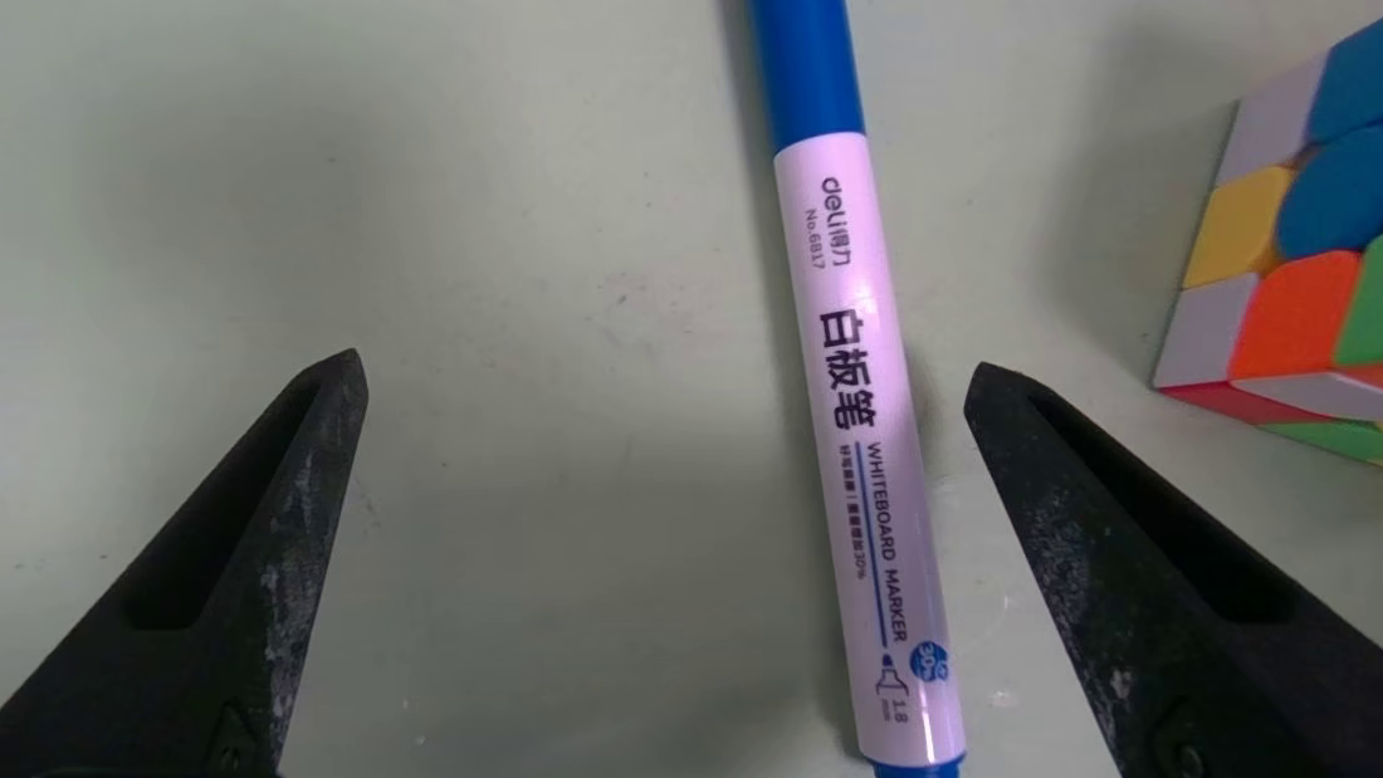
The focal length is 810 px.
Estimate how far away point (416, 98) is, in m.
0.147
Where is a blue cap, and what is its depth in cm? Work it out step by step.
Pixel: (807, 55)
Opposite edges: (758, 51), (848, 34)
Size in the image = sqrt((848 - 758)^2 + (51 - 34)^2) = 92 px
Physical size ≈ 1.5 cm
Depth = focal length * physical size / size in the image = 810 * 1.5 / 92 = 13.2 cm
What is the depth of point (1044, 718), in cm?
13.9
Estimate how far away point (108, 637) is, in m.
0.071
